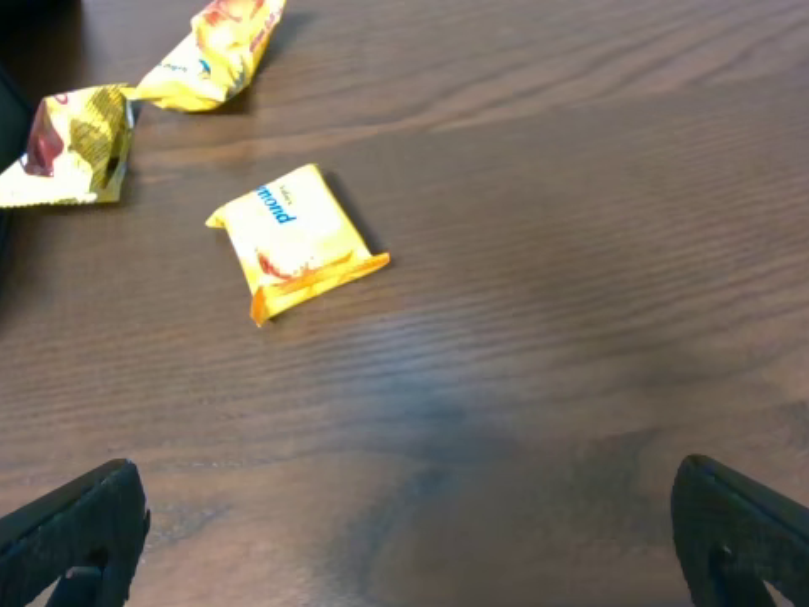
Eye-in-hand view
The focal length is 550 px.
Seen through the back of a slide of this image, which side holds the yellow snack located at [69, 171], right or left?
right
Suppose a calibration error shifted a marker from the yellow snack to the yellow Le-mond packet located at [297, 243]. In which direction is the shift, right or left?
right
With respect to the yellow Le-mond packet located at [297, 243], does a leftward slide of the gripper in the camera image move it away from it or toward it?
toward it
